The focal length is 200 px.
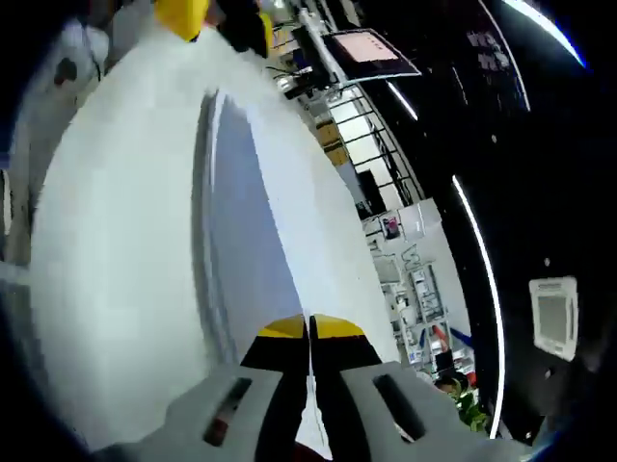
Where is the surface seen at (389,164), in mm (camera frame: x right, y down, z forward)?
(2324, -1849, 5340)

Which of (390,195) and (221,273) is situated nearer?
(221,273)

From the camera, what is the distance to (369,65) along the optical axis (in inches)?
16.13

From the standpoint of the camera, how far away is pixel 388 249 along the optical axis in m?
5.11

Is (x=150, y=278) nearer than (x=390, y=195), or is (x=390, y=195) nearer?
(x=150, y=278)

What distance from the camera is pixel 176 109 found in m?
0.12

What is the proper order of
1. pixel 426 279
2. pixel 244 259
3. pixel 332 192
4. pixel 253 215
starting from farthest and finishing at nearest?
1. pixel 426 279
2. pixel 332 192
3. pixel 253 215
4. pixel 244 259

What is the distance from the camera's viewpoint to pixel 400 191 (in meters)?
5.33

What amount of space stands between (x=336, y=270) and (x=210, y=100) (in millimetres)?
336

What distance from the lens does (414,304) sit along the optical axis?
4.38m

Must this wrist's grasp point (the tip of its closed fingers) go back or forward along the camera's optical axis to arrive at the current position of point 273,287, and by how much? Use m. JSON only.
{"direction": "forward", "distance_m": 0.027}

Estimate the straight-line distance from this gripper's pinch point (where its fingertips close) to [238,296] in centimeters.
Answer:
5.8

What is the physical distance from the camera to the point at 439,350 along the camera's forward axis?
3.65m

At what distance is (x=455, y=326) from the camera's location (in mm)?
3790

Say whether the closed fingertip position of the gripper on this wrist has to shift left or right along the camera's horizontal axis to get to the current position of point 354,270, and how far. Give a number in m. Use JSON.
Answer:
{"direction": "right", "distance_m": 0.106}

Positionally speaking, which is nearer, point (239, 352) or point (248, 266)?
point (239, 352)

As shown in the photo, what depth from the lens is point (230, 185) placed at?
145 mm

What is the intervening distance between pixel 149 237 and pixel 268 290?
0.306ft

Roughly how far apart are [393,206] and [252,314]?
5.84m

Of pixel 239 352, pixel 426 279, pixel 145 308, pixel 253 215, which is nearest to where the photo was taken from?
pixel 145 308

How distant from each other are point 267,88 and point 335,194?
416mm

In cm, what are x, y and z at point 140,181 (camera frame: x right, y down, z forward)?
(-9.7, -2.7, 8.4)

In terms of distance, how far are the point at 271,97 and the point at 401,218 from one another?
2958mm

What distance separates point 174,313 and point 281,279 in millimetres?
100

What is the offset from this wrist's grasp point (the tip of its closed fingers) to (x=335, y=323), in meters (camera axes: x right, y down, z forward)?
(0.003, -0.006, -0.031)

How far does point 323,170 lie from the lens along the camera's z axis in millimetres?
613

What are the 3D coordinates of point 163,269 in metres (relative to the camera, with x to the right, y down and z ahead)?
(-0.079, 0.022, 0.088)
